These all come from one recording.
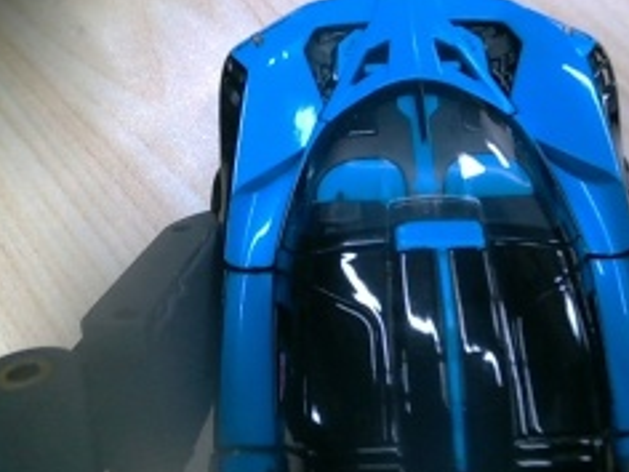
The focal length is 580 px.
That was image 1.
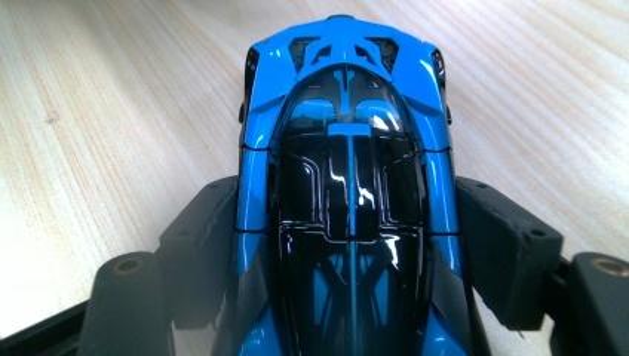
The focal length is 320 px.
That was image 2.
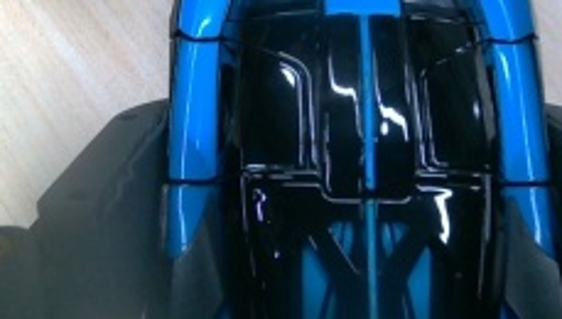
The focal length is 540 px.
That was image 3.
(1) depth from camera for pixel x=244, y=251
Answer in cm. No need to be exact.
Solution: 7
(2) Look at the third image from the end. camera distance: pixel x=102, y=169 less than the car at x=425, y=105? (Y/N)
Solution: N
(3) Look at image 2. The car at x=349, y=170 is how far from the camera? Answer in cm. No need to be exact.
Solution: 8
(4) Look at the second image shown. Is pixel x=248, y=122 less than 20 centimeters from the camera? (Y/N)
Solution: Y
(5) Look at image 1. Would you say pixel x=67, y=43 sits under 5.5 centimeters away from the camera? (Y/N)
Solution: N
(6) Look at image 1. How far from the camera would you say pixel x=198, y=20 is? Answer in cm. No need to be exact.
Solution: 14
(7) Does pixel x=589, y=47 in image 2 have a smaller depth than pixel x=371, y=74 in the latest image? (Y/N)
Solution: N
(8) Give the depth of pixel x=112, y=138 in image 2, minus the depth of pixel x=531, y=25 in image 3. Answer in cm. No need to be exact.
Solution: 5
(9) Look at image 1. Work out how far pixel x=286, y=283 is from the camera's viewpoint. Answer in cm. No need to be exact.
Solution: 8
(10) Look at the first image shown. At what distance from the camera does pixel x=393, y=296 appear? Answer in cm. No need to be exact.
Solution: 7
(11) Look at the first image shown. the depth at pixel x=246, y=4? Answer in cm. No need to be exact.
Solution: 14
